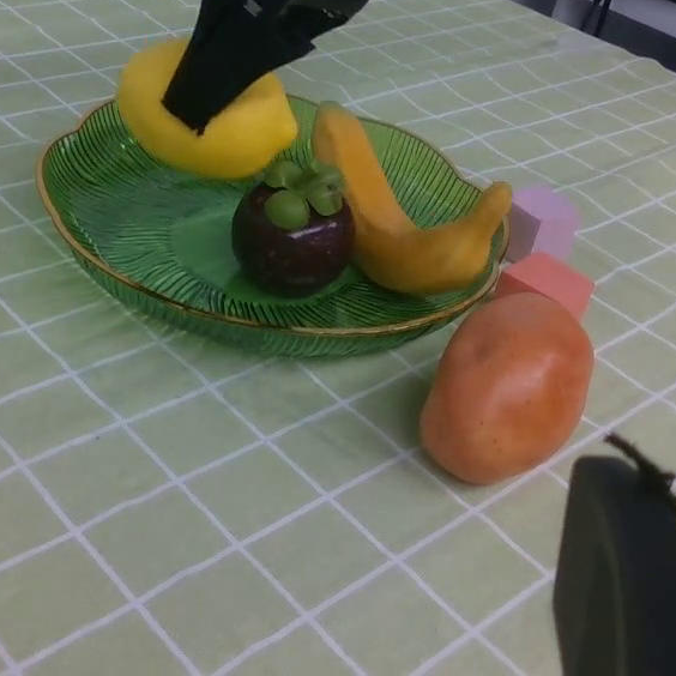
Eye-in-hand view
(1) What's the actual width across the potato? A rough figure will do.
Solution: 6 centimetres.
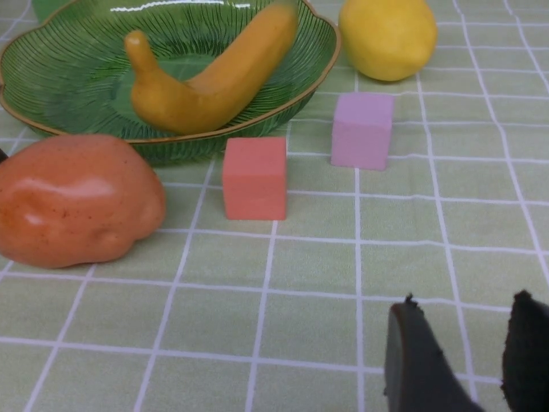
(2) What's the actual width across the red cube? A rough figure will do.
Solution: 3 centimetres.
